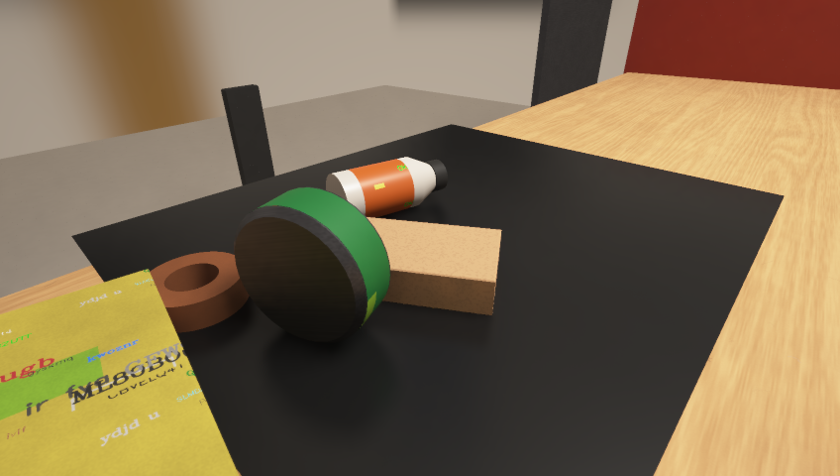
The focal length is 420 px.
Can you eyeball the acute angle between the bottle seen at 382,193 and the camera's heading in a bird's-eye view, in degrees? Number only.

56

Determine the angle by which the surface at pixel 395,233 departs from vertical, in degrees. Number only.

90

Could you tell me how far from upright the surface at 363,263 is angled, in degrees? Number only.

22

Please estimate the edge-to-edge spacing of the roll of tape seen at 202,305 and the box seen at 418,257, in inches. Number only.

2.1

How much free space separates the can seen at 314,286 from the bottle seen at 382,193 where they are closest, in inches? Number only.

3.5

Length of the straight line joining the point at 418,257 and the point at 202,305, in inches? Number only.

5.2

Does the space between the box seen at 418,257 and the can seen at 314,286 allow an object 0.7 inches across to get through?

Nope.

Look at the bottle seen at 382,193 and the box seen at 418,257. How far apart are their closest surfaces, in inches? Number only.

0.8

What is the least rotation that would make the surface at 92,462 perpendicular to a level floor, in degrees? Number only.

90

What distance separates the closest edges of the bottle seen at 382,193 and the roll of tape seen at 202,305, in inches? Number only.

3.7

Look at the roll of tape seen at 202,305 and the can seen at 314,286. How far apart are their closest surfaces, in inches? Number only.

0.8

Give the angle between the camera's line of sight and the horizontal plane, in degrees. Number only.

29

